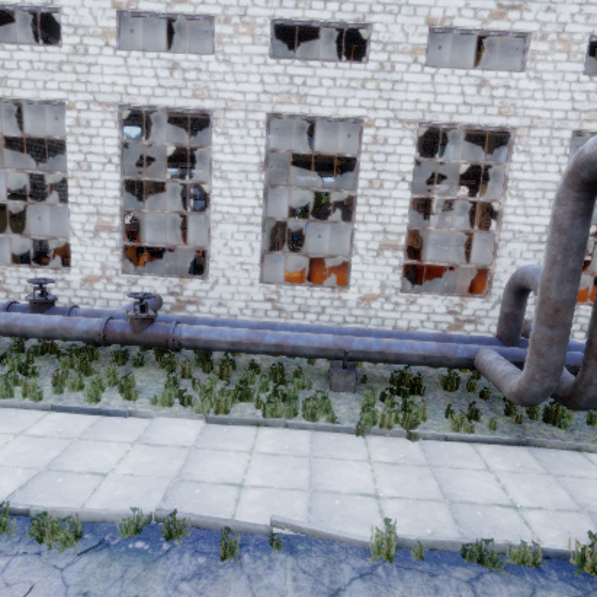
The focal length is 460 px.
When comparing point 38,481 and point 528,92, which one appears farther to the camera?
point 528,92

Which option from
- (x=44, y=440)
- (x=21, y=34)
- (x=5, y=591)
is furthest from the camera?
(x=21, y=34)

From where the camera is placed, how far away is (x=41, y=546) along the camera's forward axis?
522 centimetres

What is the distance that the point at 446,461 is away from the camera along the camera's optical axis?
7844 mm

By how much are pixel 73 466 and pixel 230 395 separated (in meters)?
3.02

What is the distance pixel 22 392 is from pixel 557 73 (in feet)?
52.5

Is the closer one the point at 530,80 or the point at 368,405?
the point at 368,405

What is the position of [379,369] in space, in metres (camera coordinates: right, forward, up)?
(2.25, 12.70, -2.00)

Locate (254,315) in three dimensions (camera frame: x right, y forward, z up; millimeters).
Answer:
(-1411, 15139, -617)

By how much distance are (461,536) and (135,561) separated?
4.03 metres

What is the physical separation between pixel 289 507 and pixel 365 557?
1282 millimetres

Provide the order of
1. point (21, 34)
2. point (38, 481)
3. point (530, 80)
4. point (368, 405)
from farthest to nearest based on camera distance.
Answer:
1. point (21, 34)
2. point (530, 80)
3. point (368, 405)
4. point (38, 481)

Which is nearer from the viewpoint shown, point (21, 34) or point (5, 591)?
point (5, 591)

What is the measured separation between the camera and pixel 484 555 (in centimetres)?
532

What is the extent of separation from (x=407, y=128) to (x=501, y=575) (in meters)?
12.1

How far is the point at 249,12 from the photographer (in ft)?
45.0

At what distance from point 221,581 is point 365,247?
11.2 meters

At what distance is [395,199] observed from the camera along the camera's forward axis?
1437 centimetres

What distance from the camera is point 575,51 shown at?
13524 mm

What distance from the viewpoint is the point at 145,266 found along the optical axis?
26.5m

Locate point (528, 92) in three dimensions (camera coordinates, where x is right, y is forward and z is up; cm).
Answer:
(665, 1374, 592)

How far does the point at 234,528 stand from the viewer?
5.70 m

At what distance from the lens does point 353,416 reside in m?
9.48
